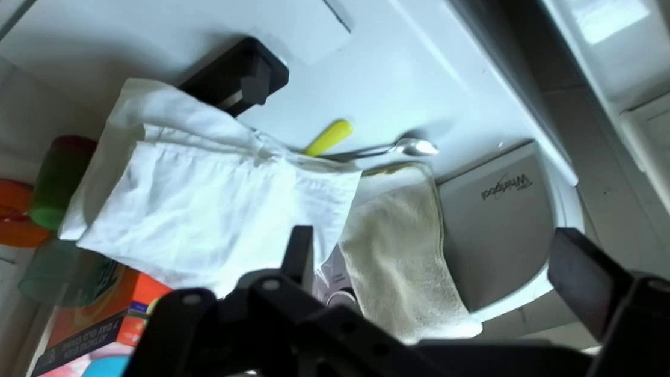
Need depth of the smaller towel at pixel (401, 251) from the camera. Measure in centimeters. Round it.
62
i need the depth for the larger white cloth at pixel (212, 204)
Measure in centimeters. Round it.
46
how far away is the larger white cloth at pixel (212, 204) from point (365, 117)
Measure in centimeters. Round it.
20
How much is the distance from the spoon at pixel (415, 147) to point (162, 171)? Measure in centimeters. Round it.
29
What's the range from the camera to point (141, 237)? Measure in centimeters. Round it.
43
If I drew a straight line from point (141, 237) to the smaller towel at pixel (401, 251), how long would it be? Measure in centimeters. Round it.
34
